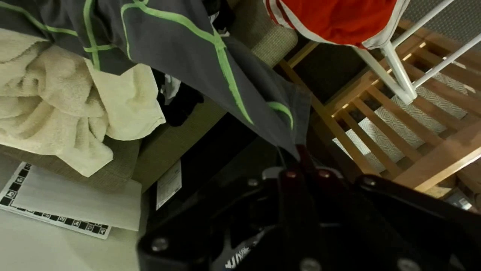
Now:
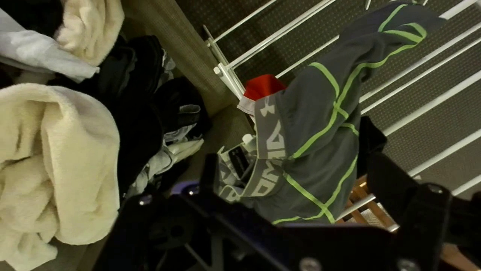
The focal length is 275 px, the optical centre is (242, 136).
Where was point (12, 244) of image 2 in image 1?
[70, 134]
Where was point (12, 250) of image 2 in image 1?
[71, 144]
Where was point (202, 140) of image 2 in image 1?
[227, 33]
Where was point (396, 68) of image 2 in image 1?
out of view
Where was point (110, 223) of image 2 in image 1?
[154, 112]
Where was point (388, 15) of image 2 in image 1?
out of view
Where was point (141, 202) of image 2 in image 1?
on the gripper
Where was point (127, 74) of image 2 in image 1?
out of view
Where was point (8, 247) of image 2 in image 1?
[67, 137]
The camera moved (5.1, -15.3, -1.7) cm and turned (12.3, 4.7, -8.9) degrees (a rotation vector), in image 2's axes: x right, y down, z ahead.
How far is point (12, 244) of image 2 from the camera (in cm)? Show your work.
Same point in image 1: (70, 134)
Lens distortion: small
Without the rotation = (70, 134) rotated by (-12.3, -4.7, 8.9) degrees = (32, 165)
Parallax in y = 165 − 244 = -79 px
Pixels from centre = 165 − 136 = 29 px
Depth = (focal length × move down − pixels from centre × move ahead) / parallax = (275 × (-15.3) − 29 × (-1.7)) / (-79) = (-4207.5 − (-49.3)) / (-79) = -4158.2 / (-79) = 52.6 cm
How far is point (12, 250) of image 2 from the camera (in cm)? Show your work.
Same point in image 1: (71, 144)
Lens distortion: small
Without the rotation = (71, 144) rotated by (-12.3, -4.7, 8.9) degrees = (30, 175)
Parallax in y = 175 − 250 = -75 px
Pixels from centre = 175 − 136 = 39 px
Depth = (focal length × move down − pixels from centre × move ahead) / parallax = (275 × (-15.3) − 39 × (-1.7)) / (-75) = (-4207.5 − (-66.3)) / (-75) = -4141.2 / (-75) = 55.2 cm
